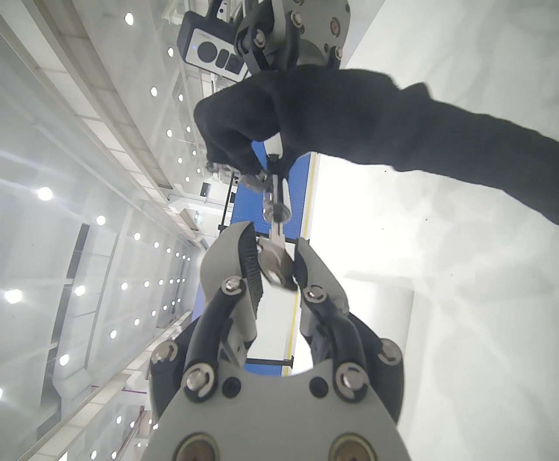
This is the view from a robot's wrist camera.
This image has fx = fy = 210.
(1) I need to know: is the point at (x=91, y=142) over 1 m from the camera? Reply YES or NO.
Solution: YES
(2) So how much further back is the point at (x=422, y=421) than the metal key at (x=276, y=261), then, in meters?
Solution: 0.06 m
(3) Looking at this photo, what's the depth of the point at (x=112, y=76), in meters?
Solution: 3.10 m
(4) what depth is the point at (x=208, y=216) at
[meters]
Solution: 5.91 m
(5) Say the depth of the point at (x=61, y=397). [meters]
Solution: 3.01 m
